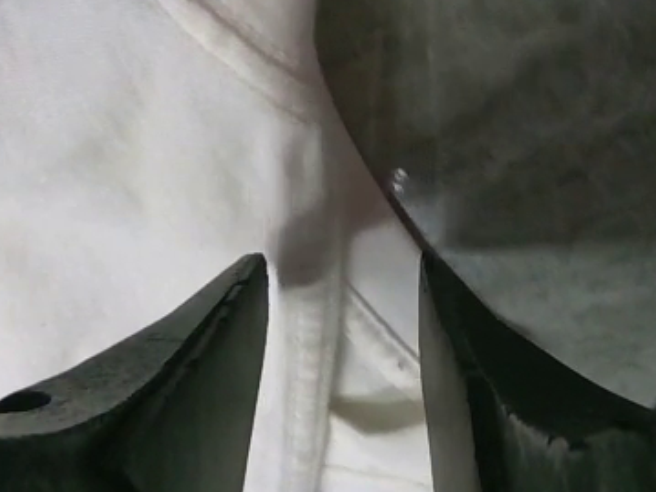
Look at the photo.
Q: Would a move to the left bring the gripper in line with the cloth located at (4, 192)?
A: Yep.
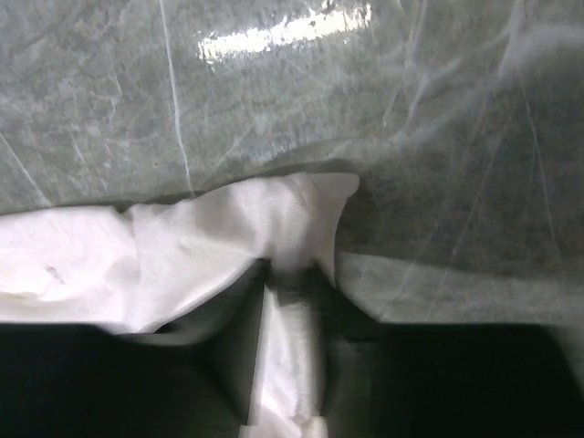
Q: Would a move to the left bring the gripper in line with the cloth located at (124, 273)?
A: Yep.
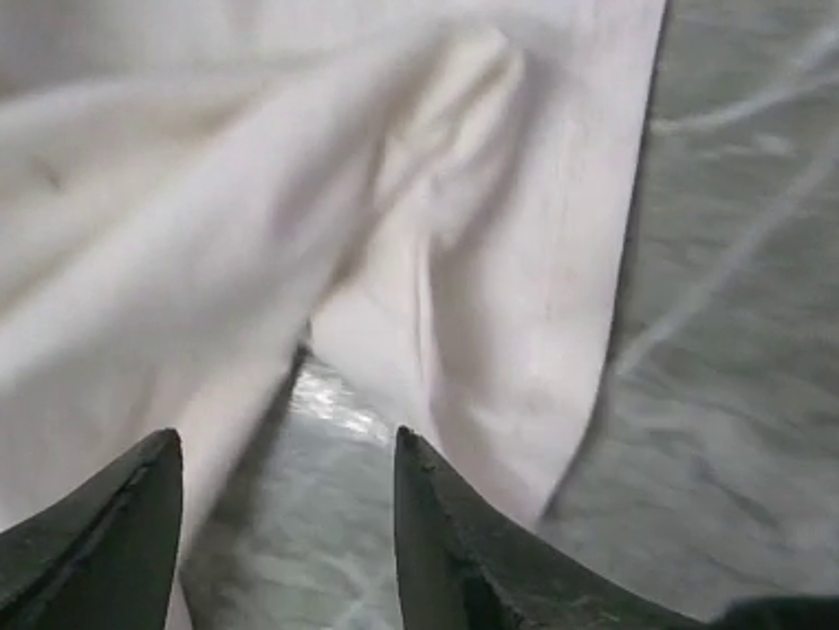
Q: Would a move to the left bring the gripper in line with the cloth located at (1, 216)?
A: Yep.
